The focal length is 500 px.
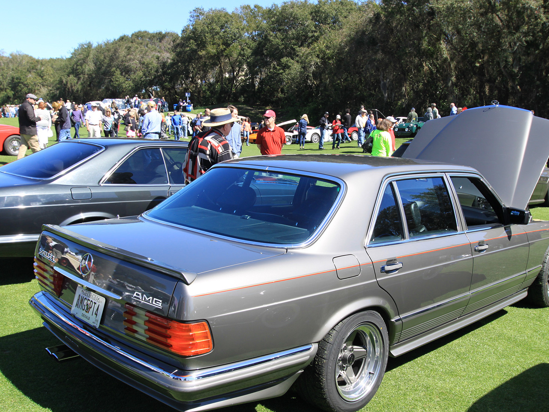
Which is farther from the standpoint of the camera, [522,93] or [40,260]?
[522,93]

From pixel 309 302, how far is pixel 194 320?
0.69 m

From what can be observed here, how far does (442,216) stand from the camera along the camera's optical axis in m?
3.86

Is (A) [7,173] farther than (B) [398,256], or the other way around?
(A) [7,173]

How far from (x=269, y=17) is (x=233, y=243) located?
215ft

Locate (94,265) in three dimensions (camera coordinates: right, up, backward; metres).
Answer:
(-1.02, -0.34, -2.86)

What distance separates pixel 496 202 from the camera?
4.43 metres

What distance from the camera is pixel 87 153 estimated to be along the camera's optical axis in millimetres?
5735

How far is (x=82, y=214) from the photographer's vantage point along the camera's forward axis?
17.7 feet

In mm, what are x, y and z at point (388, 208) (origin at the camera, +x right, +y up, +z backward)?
(788, -16, -3458)

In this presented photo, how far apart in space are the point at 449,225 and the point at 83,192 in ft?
12.3

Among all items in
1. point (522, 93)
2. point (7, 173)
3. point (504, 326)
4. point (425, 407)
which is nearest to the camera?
point (425, 407)

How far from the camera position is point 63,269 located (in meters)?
3.12

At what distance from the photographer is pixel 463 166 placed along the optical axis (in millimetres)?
4330

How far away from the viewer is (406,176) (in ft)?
12.1

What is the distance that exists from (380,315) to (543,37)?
35803 mm

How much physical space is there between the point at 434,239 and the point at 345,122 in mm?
27169

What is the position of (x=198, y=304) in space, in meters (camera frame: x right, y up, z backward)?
(-0.37, -0.48, -2.41)

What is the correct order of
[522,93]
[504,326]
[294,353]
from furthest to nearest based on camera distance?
[522,93] > [504,326] > [294,353]

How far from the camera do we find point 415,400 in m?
3.35

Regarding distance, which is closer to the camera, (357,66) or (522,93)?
(522,93)

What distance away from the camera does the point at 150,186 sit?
5905 mm

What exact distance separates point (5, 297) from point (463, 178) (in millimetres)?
4495
